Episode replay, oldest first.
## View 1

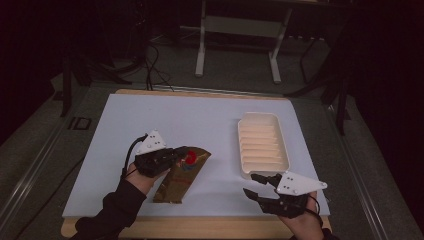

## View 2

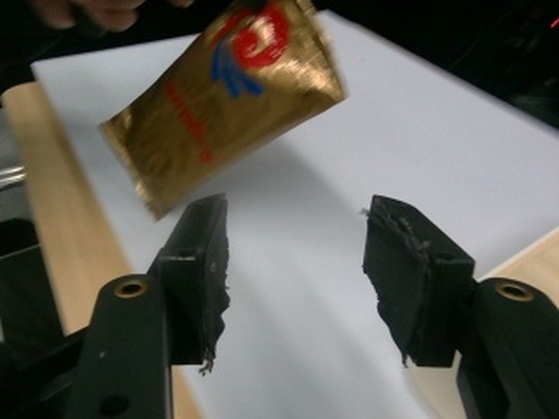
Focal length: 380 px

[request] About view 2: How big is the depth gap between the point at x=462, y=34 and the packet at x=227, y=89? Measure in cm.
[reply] 122.0 centimeters.
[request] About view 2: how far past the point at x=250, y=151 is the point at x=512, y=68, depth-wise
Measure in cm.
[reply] 148.0 centimeters.
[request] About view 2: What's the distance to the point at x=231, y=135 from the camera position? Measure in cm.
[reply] 25.8 centimeters.
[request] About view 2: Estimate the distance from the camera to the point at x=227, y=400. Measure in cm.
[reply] 22.6 centimeters.
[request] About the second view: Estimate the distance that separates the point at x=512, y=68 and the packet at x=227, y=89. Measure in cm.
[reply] 192.0 centimeters.
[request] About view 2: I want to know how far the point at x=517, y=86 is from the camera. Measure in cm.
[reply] 184.5 centimeters.
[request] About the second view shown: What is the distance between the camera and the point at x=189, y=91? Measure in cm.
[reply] 26.7 centimeters.
